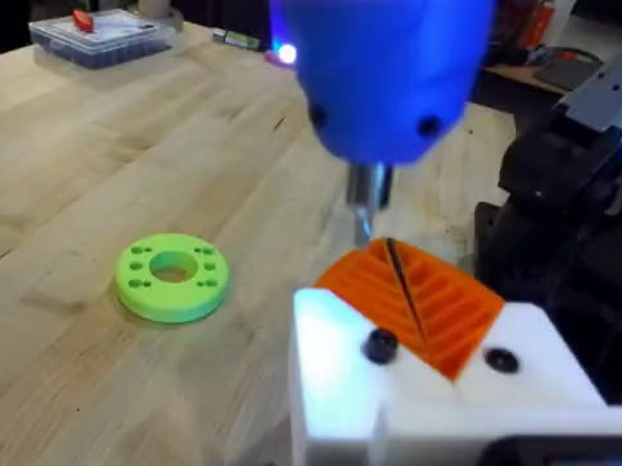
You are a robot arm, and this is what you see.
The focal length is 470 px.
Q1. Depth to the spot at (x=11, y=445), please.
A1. Approx. 0.253 meters

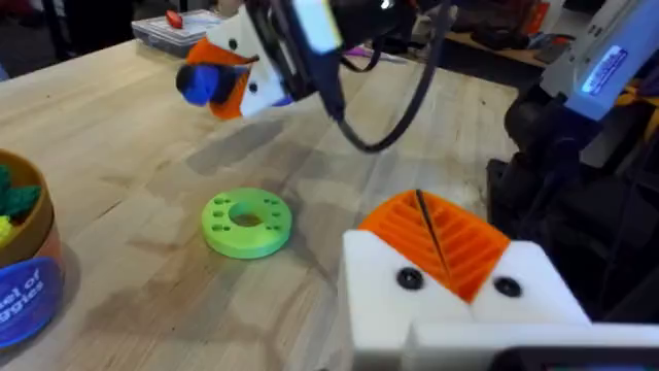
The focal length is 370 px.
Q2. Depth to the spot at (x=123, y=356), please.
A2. Approx. 0.270 meters

